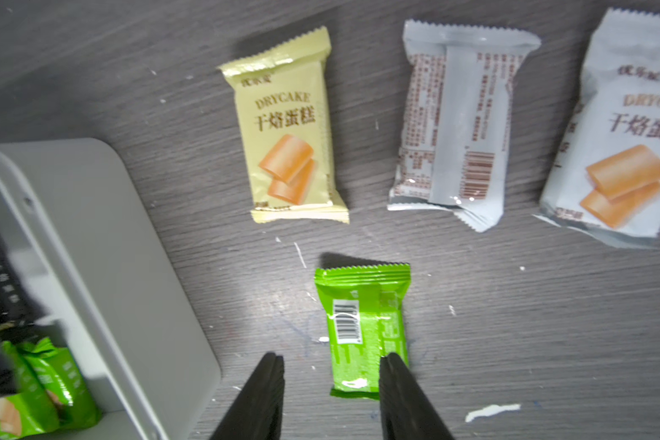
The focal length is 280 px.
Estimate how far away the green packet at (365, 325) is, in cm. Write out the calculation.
Actual span ≈ 7.9 cm
Opposite edges: (361, 265), (372, 398)
Span in the image = √((372 - 361)² + (398 - 265)²) = 133 px
Distance from the camera = focal length × actual span / span in the image = 280 × 7.9 / 133 = 16.6 cm
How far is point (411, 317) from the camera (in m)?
0.17
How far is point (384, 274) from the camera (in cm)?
16.3
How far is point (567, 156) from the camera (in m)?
0.13
